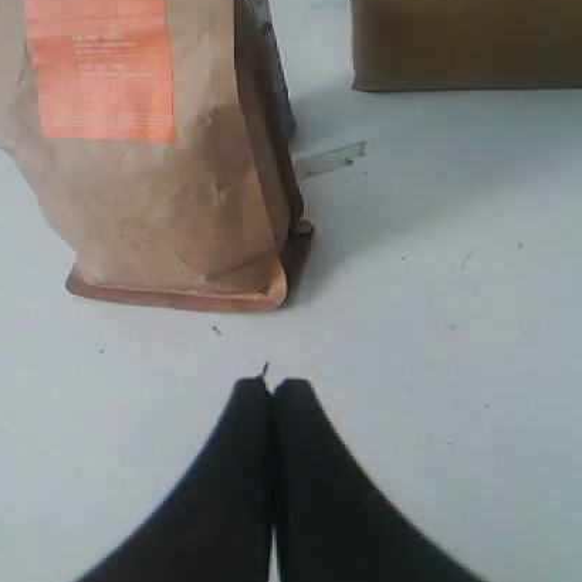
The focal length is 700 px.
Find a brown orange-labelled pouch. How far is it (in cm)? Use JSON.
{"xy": [131, 102], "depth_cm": 27.6}
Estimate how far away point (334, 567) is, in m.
0.07
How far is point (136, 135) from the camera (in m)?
0.28
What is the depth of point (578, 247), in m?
0.33
